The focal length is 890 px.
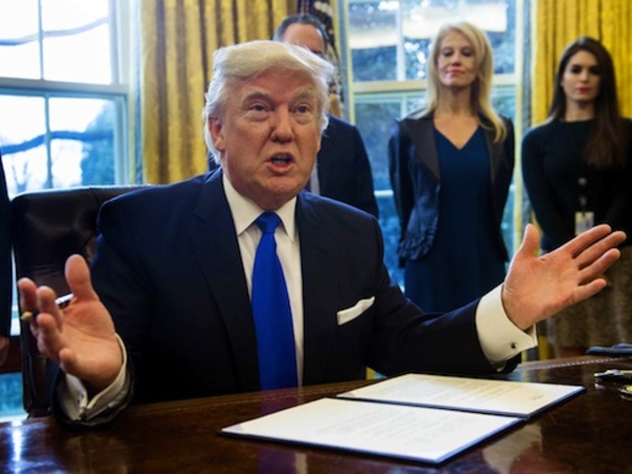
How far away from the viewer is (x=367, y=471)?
3.12 feet

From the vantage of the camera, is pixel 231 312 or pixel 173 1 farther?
pixel 173 1

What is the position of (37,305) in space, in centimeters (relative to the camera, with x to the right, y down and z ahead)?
(-35, 9, 112)

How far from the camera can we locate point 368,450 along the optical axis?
1010 millimetres

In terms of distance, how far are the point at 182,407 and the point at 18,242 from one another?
0.75 meters

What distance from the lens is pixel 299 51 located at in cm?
183

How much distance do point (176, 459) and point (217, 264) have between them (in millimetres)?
678

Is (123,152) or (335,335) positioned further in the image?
(123,152)

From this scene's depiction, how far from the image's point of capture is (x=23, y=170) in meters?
3.70

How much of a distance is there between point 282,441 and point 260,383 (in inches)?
21.5

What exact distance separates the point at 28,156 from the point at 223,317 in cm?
239

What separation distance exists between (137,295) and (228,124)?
0.43 meters

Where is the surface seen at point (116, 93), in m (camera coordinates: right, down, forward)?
(-0.88, -0.63, 3.92)

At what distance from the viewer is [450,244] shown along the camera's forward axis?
3597 millimetres

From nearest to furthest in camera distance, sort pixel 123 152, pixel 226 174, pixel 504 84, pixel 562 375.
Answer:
pixel 562 375, pixel 226 174, pixel 123 152, pixel 504 84

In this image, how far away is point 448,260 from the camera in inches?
142

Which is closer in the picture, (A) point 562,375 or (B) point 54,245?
(A) point 562,375

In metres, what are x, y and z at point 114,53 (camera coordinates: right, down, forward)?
(-0.89, -0.81, 3.94)

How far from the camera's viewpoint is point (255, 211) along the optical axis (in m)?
1.77

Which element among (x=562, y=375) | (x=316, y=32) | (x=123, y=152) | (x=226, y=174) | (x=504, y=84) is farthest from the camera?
(x=504, y=84)

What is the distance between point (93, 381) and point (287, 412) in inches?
11.0

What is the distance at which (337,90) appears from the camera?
393 centimetres

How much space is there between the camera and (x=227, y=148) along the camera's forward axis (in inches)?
72.2
